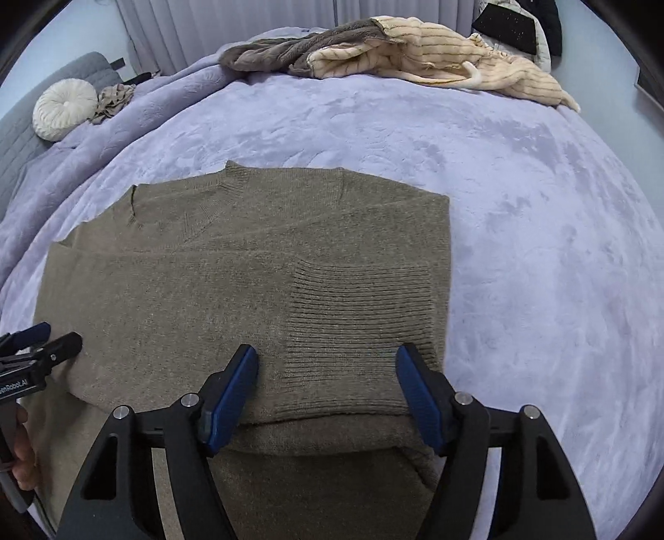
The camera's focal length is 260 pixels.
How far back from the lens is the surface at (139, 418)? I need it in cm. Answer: Roughly 6.2 cm
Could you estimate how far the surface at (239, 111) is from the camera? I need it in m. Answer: Roughly 0.284 m
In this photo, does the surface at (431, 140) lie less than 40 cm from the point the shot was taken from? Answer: Yes
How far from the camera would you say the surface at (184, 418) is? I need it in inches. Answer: Roughly 2.4 in
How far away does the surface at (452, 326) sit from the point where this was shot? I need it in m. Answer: Roughly 0.125 m
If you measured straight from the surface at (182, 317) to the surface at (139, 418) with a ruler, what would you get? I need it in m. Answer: Roughly 0.079 m
